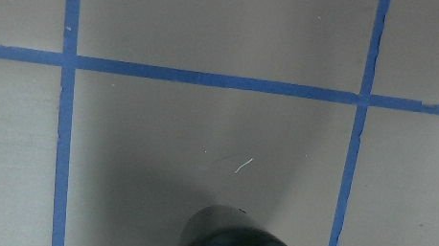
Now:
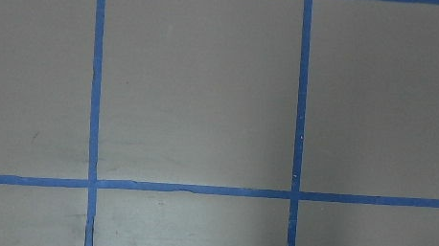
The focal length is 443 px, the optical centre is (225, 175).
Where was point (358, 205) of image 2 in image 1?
[168, 83]
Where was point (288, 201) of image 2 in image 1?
[58, 69]
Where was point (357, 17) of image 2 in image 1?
out of view
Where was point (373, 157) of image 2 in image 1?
[194, 9]
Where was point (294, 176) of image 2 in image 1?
[68, 29]
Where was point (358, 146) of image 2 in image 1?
out of view
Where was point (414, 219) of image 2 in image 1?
[250, 110]
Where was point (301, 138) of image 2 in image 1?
out of view
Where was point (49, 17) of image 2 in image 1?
out of view
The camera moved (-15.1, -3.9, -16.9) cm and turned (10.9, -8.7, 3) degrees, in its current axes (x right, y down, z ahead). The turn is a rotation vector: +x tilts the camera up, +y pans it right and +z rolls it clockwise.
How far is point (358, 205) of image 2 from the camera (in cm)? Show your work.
In image 1: (168, 83)
Lens distortion: small
With the camera's turn undone = (168, 83) rotated by (-10.9, 8.7, -3) degrees = (234, 170)
Shift in x = 234 - 358 = -124 px
Pixels from centre = 234 - 225 = 9 px
Depth = (focal length * move right - pixels from centre * move ahead) / shift = (443 * (-15.1) - 9 * (-16.9)) / (-124) = (-6689.3 - (-152.1)) / (-124) = -6537.2 / (-124) = 52.7 cm
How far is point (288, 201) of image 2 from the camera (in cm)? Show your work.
In image 1: (58, 69)
Lens distortion: small
With the camera's turn undone = (58, 69) rotated by (-10.9, 8.7, -3) degrees = (132, 165)
Shift in x = 132 - 288 = -156 px
Pixels from centre = 132 - 225 = -93 px
Depth = (focal length * move right - pixels from centre * move ahead) / shift = (443 * (-15.1) - (-93) * (-16.9)) / (-156) = (-6689.3 - 1571.7) / (-156) = -8261 / (-156) = 53.0 cm
